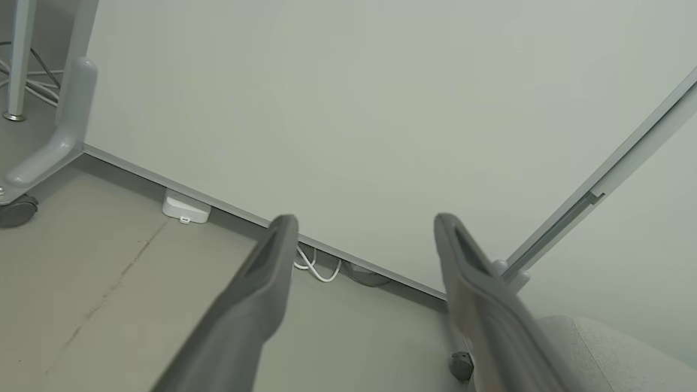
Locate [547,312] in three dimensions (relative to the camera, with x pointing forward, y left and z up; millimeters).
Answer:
(976, -559, -328)

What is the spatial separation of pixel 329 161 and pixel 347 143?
0.054m

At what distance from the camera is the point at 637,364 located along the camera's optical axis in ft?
1.742

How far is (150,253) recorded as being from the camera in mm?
711

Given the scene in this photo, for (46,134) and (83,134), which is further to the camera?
(46,134)

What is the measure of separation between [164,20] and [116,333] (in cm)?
50.3

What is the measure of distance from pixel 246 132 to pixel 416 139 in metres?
0.331

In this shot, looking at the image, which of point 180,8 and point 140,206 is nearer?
point 180,8

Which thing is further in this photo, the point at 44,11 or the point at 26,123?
the point at 44,11

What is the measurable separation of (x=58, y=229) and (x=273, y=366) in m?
0.445

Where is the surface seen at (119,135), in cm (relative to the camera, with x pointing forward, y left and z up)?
(72.9, 43.7, 11.7)

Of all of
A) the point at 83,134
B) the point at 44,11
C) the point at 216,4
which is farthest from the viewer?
the point at 44,11

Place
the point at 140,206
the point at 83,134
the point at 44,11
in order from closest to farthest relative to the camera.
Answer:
the point at 83,134 < the point at 140,206 < the point at 44,11

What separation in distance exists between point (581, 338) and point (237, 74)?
0.742 meters

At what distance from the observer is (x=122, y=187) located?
806mm

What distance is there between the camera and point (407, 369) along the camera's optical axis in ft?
2.583

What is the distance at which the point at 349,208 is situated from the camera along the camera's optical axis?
0.805 metres

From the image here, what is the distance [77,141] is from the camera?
722 millimetres

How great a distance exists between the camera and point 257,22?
24.30 inches

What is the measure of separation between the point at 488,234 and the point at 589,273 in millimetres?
321

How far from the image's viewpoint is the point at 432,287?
93.0 centimetres

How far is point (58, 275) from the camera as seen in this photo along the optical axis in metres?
0.598

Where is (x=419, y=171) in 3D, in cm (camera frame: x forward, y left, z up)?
(75.5, -15.0, 5.2)
